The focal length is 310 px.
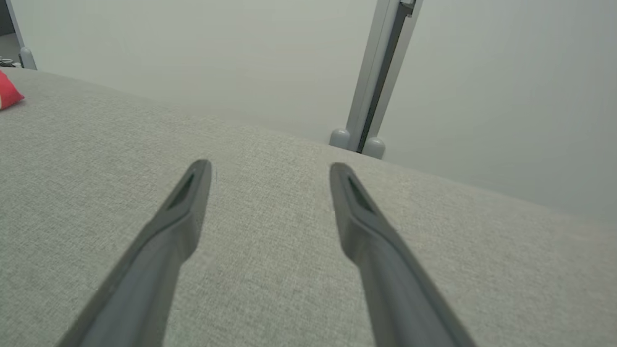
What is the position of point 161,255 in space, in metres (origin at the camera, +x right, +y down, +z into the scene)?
(-0.034, 0.019, 0.068)

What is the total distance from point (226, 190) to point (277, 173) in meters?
0.054

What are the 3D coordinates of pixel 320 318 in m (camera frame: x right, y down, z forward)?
(0.006, 0.080, 0.173)

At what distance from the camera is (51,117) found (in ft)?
0.972

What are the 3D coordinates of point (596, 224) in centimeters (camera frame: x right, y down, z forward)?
(28.9, 5.1, 32.7)

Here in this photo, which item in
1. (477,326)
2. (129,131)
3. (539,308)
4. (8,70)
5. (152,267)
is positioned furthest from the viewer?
(8,70)

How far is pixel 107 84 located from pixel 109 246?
2.560 ft

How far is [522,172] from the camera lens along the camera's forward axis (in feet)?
1.886

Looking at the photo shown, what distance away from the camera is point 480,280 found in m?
0.219

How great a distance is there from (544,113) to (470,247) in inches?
15.77

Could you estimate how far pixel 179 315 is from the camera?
0.158 m

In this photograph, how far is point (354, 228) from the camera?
8.4 cm

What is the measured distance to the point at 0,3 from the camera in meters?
1.384

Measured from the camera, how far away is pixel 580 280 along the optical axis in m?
0.238

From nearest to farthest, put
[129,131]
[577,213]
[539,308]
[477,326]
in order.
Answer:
[477,326]
[539,308]
[129,131]
[577,213]

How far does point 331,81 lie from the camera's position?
585 mm

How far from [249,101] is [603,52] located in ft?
1.946

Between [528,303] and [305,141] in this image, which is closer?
[528,303]

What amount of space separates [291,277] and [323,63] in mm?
470

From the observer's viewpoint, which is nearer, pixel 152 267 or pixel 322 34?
pixel 152 267

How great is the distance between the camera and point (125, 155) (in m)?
0.259

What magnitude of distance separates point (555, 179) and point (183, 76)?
77.0 centimetres

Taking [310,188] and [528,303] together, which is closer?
[528,303]
